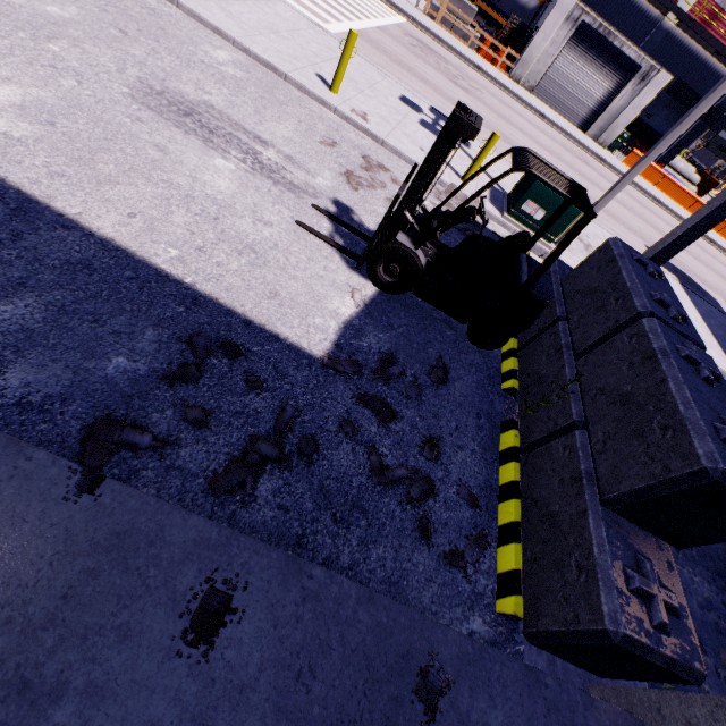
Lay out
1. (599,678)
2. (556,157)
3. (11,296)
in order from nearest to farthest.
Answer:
(11,296), (599,678), (556,157)

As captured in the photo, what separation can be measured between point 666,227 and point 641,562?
2524 cm

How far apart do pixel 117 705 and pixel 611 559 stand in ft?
11.6

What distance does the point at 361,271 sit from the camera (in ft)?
17.4

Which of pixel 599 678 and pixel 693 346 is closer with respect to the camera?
pixel 599 678

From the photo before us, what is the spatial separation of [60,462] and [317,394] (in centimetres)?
207

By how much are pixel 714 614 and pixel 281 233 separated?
28.7 ft

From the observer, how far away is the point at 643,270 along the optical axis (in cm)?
487

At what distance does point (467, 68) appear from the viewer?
21703 mm

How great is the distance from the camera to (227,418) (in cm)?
320

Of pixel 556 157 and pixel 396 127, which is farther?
pixel 556 157

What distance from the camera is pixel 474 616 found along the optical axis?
3.17 meters

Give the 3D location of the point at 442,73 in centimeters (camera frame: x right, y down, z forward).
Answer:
(383, -1389, 1739)

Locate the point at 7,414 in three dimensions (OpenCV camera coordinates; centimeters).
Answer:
(-247, 36, 252)

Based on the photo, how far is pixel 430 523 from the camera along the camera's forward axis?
349 centimetres

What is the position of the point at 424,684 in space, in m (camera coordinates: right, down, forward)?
(0.40, 2.11, 2.38)

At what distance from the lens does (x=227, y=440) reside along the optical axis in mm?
3086

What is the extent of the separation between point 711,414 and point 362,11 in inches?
876

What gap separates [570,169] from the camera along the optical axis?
17844mm

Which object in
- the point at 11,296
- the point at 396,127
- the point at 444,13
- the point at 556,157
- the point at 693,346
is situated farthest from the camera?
the point at 444,13

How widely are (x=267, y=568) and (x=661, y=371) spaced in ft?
12.5

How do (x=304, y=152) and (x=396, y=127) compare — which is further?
(x=396, y=127)

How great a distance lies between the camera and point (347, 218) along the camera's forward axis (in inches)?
234
